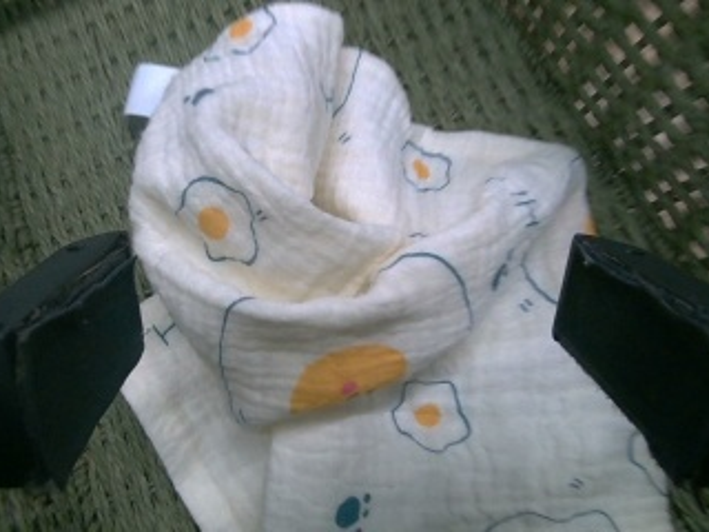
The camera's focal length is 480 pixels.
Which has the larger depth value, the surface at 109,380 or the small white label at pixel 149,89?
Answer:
Farther: the small white label at pixel 149,89
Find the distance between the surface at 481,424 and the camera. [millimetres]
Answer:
The surface at 481,424 sits about 181 millimetres away.
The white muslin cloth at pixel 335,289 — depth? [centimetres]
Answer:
It's roughly 15.3 centimetres from the lens.
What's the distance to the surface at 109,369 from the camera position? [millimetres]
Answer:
About 80 millimetres from the camera.
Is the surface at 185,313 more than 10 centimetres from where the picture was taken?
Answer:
yes
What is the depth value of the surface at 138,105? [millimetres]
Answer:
About 202 millimetres.
